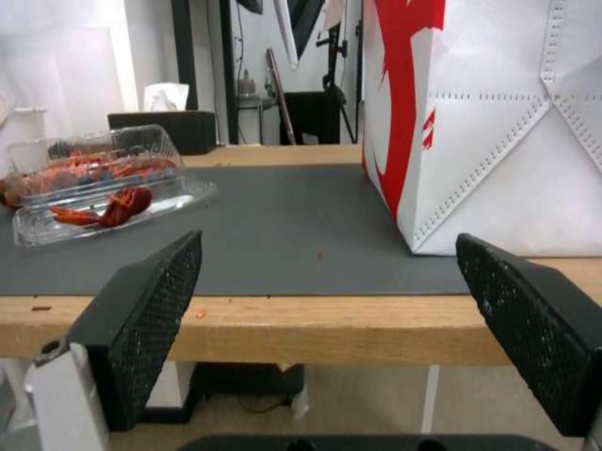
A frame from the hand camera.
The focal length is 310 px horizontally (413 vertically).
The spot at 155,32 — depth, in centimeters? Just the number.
89.9
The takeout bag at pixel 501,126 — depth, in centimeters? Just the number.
22.6
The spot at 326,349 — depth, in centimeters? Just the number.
19.2
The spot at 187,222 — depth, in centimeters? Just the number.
34.0
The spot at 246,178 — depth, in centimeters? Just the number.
50.9
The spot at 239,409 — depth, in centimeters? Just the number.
115.5
